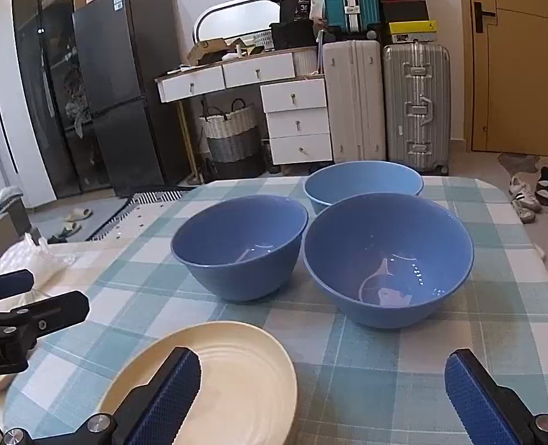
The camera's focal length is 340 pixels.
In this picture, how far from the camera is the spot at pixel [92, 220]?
2.26 m
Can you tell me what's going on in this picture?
Three blue bowls and a cream plate sit on a checked cloth in front of a gripper's dark fingers, with a fridge, a white desk and suitcases in the room behind.
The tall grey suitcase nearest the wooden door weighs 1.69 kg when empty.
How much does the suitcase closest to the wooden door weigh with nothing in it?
It weighs 1.69 kg when empty.
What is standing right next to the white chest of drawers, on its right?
A silver suitcase
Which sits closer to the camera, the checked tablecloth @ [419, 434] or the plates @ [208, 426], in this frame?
The checked tablecloth
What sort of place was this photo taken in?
A lived-in room in a home
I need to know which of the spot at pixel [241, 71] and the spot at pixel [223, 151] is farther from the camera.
The spot at pixel [223, 151]
